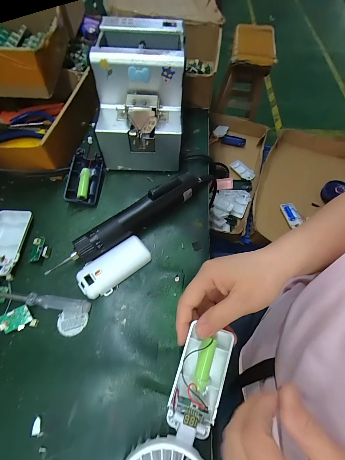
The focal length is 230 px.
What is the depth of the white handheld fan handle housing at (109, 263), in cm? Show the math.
Edge pixels: (81, 291), (142, 243)
Physical size across the line of sight: about 10.1 cm
Apparent size = sqrt((142 - 81)^2 + (291 - 243)^2) = 78 px
Depth = focal length * physical size / apparent size = 230 * 10.1 / 78 = 29.8 cm
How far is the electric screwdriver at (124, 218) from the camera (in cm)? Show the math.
Edge pixels: (44, 274), (197, 176)
Physical size across the line of sight: about 25.1 cm
Apparent size = sqrt((197 - 44)^2 + (274 - 176)^2) = 182 px
Depth = focal length * physical size / apparent size = 230 * 25.1 / 182 = 31.7 cm
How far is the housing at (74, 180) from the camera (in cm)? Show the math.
Edge pixels: (82, 149), (69, 202)
Physical size across the line of sight: about 8.6 cm
Apparent size = sqrt((82 - 69)^2 + (202 - 149)^2) = 55 px
Depth = focal length * physical size / apparent size = 230 * 8.6 / 55 = 36.0 cm
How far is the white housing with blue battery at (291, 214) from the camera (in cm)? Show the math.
Edge pixels: (284, 203), (298, 226)
Physical size across the line of sight: about 8.6 cm
Apparent size = sqrt((298 - 284)^2 + (226 - 203)^2) = 27 px
Depth = focal length * physical size / apparent size = 230 * 8.6 / 27 = 73.3 cm
